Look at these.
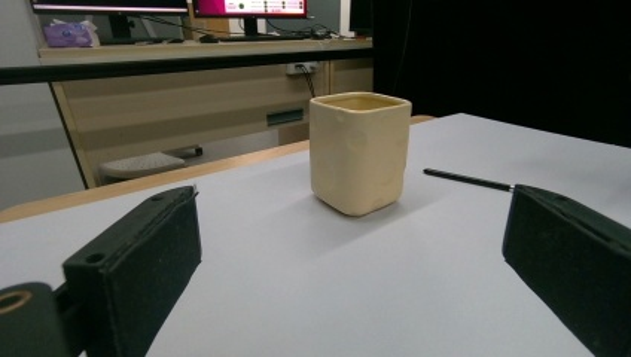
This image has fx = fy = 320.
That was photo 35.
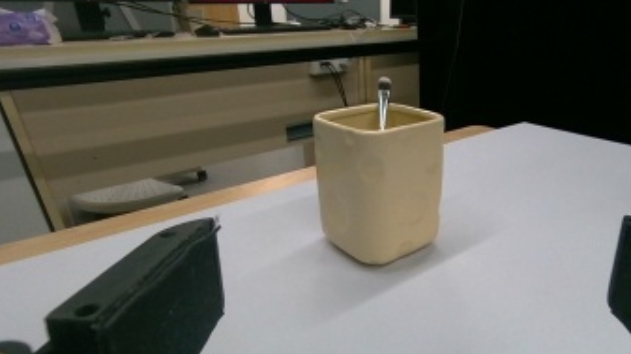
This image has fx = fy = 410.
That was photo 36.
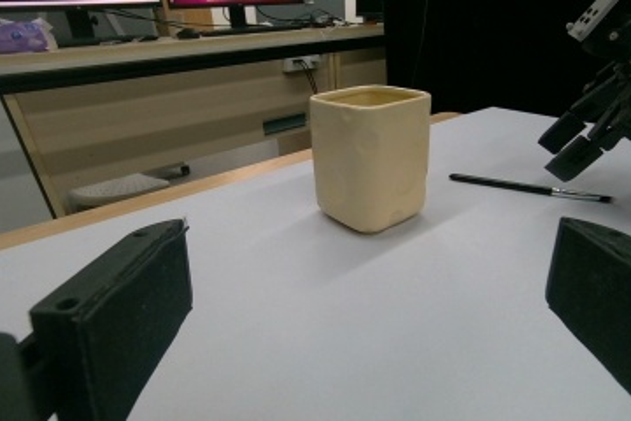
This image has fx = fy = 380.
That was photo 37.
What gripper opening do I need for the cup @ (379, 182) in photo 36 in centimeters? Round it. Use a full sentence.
The cup @ (379, 182) in photo 36 is roughly 9 centimetres across.
